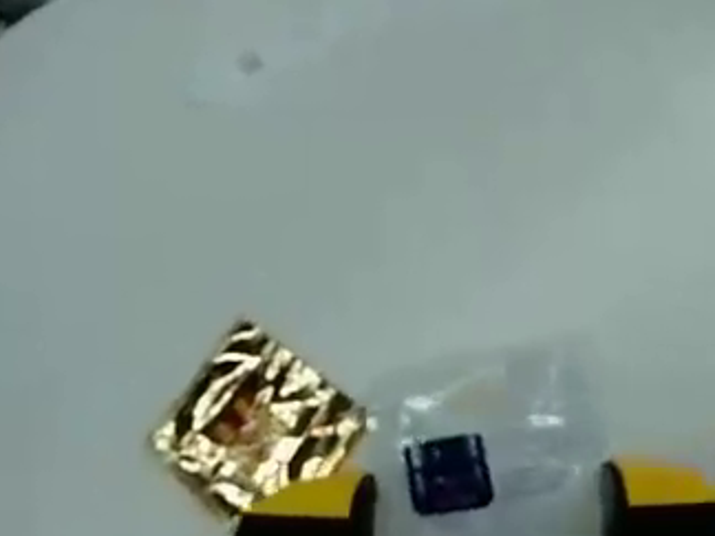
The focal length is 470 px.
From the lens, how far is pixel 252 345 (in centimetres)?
17.2

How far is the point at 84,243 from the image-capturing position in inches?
8.71

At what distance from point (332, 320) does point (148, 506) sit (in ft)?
0.334

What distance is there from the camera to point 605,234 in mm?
171

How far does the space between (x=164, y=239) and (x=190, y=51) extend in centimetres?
18.0

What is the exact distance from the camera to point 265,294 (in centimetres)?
18.5

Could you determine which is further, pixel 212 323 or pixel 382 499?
pixel 212 323

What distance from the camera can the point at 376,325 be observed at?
0.554 feet

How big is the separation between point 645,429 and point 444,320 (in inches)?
3.19

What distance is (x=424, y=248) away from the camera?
0.183 m

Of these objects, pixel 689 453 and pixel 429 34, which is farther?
pixel 429 34

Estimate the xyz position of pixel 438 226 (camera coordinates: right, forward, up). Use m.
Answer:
(0.032, 0.188, 0.017)

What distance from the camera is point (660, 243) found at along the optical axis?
164 mm

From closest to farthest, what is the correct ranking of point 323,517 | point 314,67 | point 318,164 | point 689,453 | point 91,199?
point 323,517 < point 689,453 < point 318,164 < point 91,199 < point 314,67

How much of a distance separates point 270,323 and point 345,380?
0.038m

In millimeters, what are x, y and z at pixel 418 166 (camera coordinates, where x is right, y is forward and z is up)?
(27, 208, 46)

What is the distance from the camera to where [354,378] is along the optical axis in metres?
0.159

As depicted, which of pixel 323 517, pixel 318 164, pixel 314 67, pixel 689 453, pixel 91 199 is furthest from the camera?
pixel 314 67

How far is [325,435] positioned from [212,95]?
21.6cm

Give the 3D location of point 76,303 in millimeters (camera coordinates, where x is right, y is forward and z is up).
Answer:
(-141, 201, -18)

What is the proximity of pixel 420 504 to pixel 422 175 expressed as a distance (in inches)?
5.38

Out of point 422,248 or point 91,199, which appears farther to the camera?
point 91,199

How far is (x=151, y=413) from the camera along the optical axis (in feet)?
0.540
